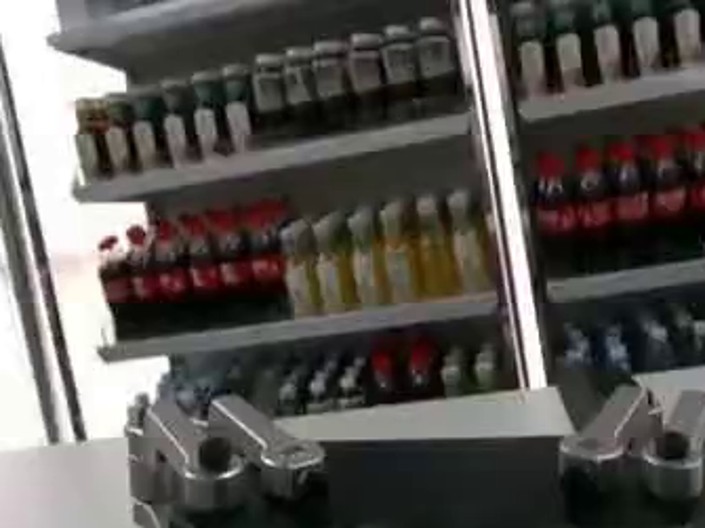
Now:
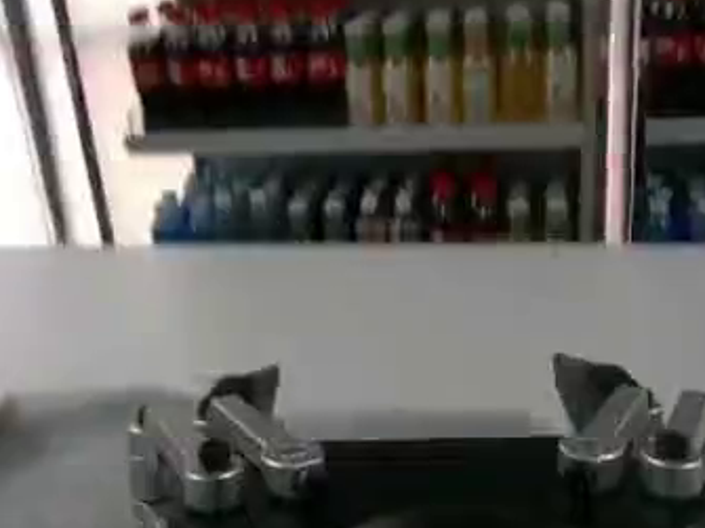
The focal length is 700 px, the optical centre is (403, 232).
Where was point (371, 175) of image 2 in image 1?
[322, 359]
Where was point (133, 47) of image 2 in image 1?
[103, 268]
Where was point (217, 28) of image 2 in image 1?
[174, 245]
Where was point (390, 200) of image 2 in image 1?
[337, 379]
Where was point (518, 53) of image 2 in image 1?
[430, 237]
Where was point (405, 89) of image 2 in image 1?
[337, 278]
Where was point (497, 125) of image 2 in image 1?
[422, 300]
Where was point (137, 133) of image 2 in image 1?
[110, 344]
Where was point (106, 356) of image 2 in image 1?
out of view
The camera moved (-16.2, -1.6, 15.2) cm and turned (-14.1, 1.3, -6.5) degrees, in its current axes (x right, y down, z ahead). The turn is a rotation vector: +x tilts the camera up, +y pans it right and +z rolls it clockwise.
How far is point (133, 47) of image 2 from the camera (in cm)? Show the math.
In image 1: (103, 268)
Lens distortion: small
Without the rotation = (103, 268) rotated by (14.1, -1.3, 6.5) degrees = (84, 57)
Disparity in x = 84 − 133 = -49 px
Pixels from centre = 84 − 403 = -319 px
Depth = (focal length × move right − pixels from centre × move ahead) ÷ disparity = (700 × (-16.2) − (-319) × 15.2) ÷ (-49) = (-11340 − (-4848.8)) ÷ (-49) = -6491.2 ÷ (-49) = 132.5 cm
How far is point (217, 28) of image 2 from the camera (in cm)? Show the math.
In image 1: (174, 245)
Lens distortion: small
Without the rotation = (174, 245) rotated by (14.1, -1.3, 6.5) degrees = (159, 41)
Disparity in x = 159 − 217 = -58 px
Pixels from centre = 159 − 403 = -244 px
Depth = (focal length × move right − pixels from centre × move ahead) ÷ disparity = (700 × (-16.2) − (-244) × 15.2) ÷ (-58) = (-11340 − (-3708.8)) ÷ (-58) = -7631.2 ÷ (-58) = 131.6 cm
